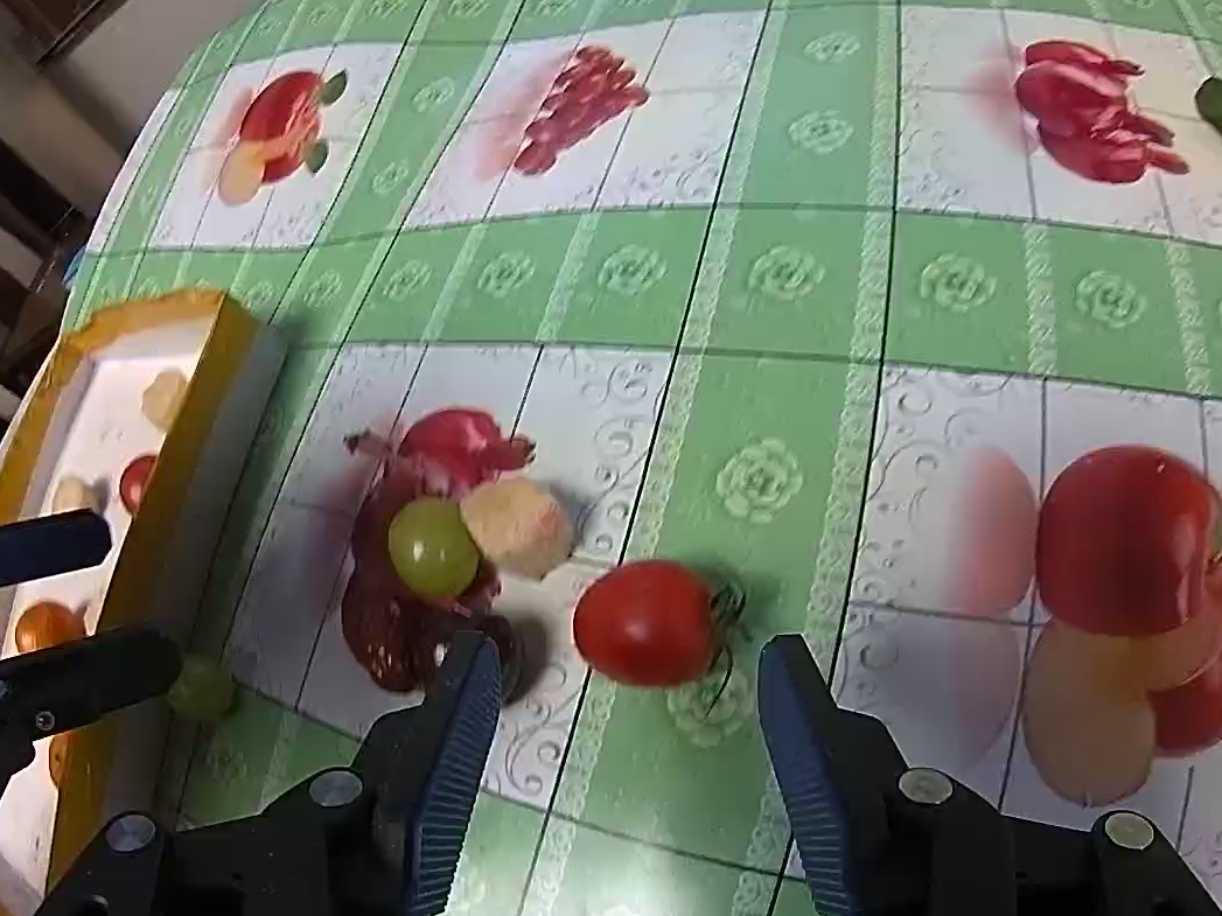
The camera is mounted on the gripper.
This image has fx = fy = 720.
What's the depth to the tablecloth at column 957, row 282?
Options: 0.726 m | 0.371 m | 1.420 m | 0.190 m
0.190 m
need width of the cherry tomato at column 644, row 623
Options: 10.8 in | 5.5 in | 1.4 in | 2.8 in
1.4 in
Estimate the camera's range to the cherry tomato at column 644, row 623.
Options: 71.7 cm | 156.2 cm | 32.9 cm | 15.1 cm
15.1 cm
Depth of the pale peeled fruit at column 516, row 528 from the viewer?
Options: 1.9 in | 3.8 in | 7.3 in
7.3 in
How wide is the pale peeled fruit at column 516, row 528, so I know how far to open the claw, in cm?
2.5 cm
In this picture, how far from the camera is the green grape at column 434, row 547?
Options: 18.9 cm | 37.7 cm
18.9 cm
